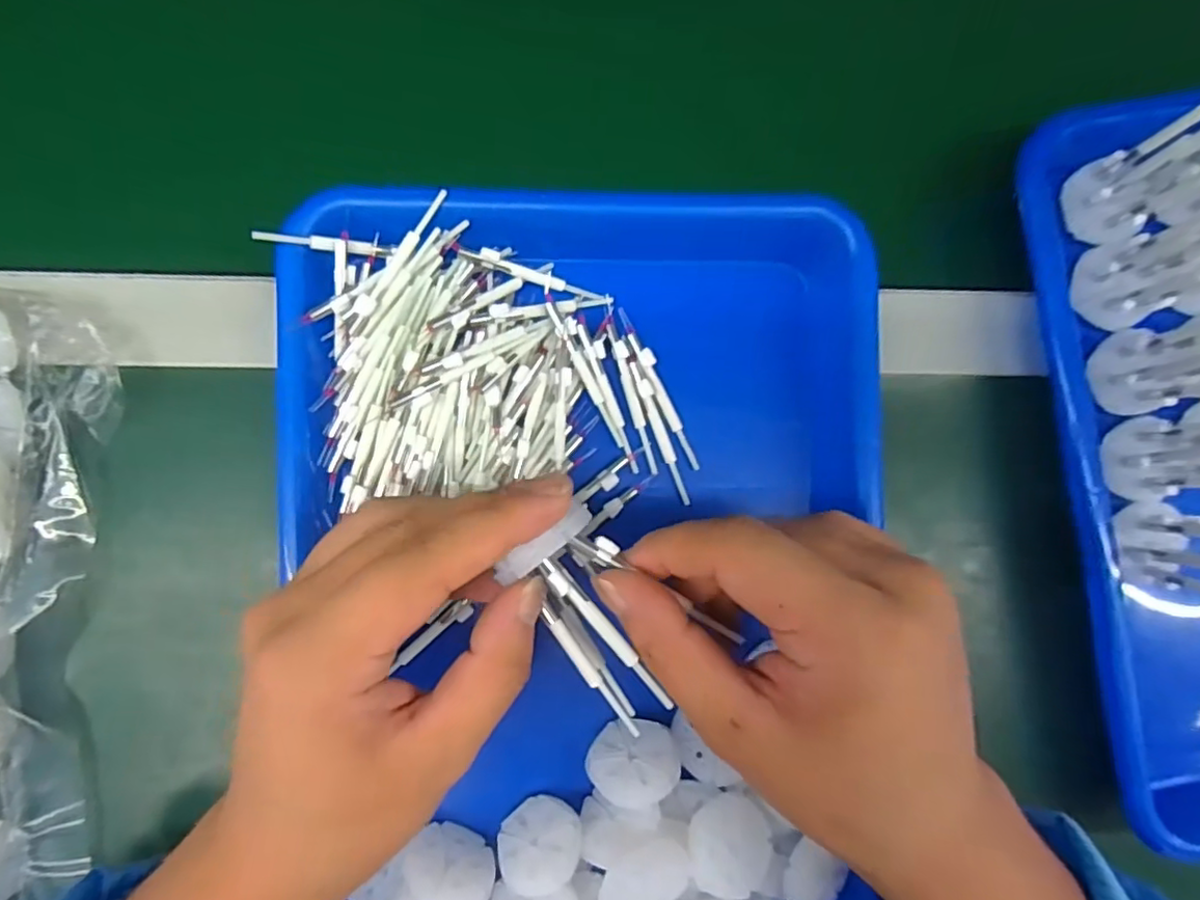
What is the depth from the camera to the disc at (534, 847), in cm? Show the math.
Edges: (538, 795), (538, 898)
Actual span across the line of sight ≈ 4.2 cm
Span in pixels = 898 - 795 = 103 px
Focal length ≈ 640 px
Distance = focal length × actual span / span in pixels = 640 × 4.2 / 103 = 26.1 cm
